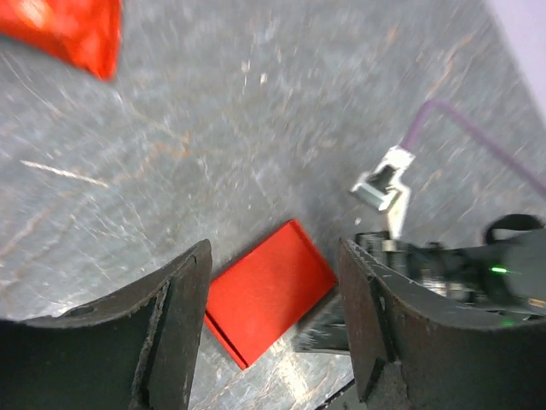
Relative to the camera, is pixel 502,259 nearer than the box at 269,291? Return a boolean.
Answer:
True
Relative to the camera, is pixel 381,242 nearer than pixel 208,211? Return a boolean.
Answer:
True
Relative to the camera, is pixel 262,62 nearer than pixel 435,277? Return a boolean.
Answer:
False
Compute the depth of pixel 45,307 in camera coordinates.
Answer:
0.273 m
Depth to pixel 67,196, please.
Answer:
0.294 m
